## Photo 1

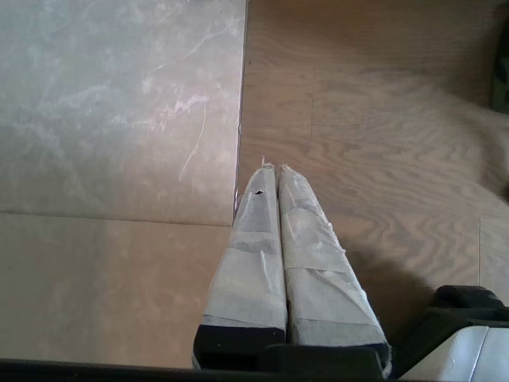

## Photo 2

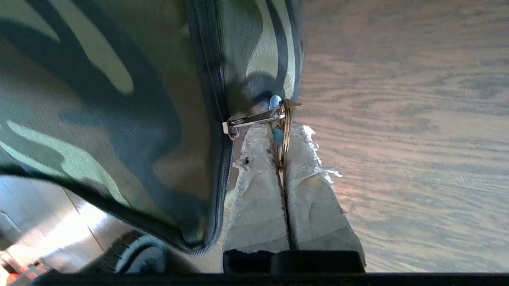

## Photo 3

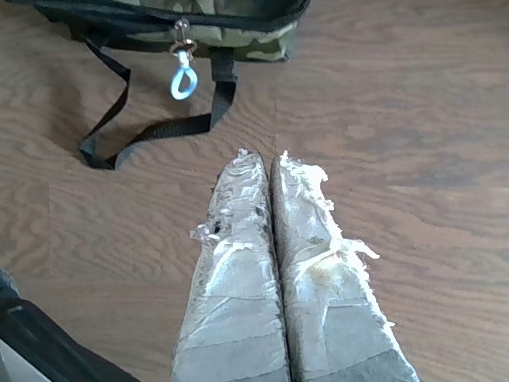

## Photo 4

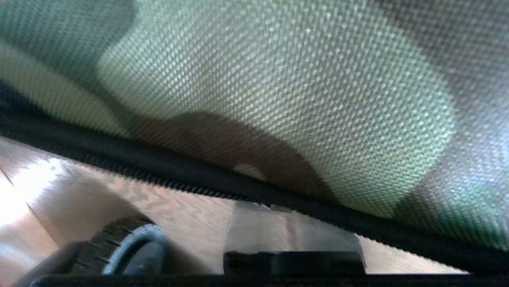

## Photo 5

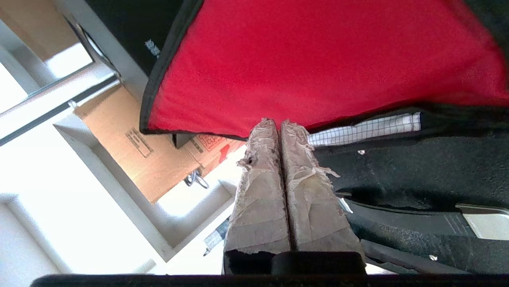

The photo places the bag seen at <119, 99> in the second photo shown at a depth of 16.3cm.
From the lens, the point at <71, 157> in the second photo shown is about 21.2cm away.
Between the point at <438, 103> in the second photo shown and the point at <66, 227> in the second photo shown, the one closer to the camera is the point at <438, 103> in the second photo shown.
